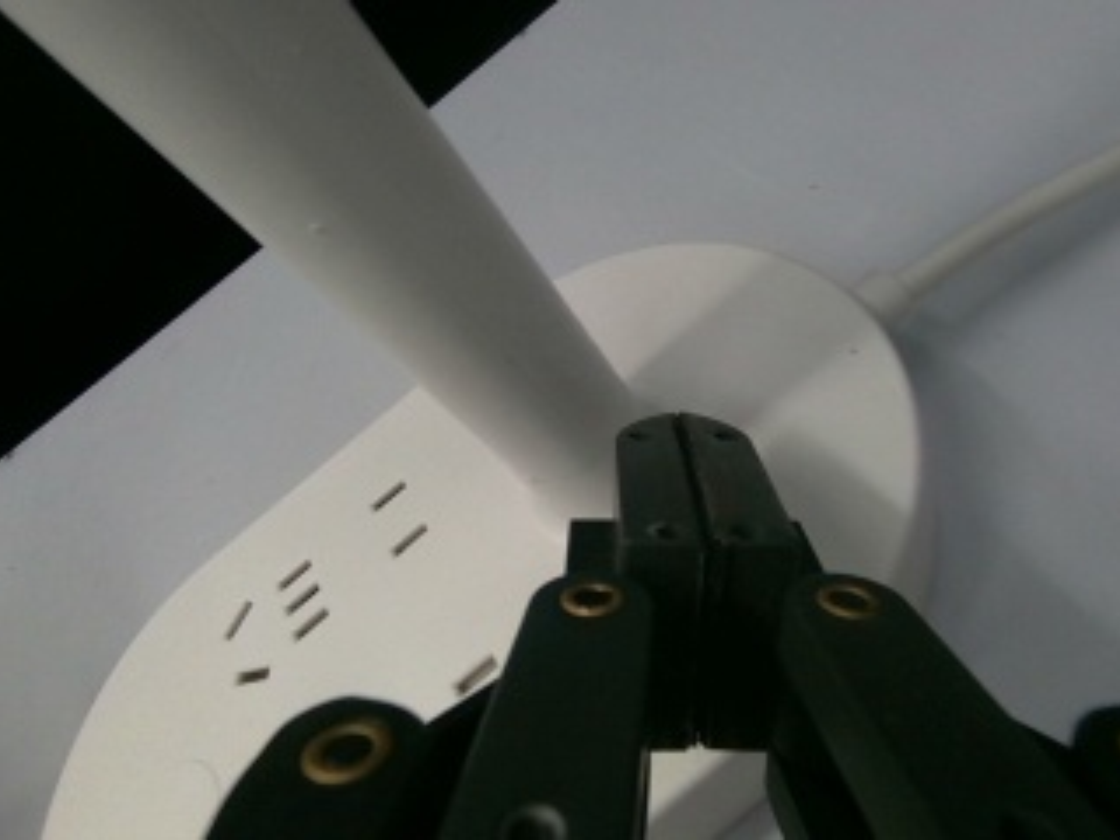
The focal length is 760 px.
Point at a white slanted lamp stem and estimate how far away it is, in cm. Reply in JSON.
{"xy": [257, 85], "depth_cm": 6.3}
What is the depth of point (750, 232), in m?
0.193
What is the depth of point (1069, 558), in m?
0.123
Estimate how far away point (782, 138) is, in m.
0.206
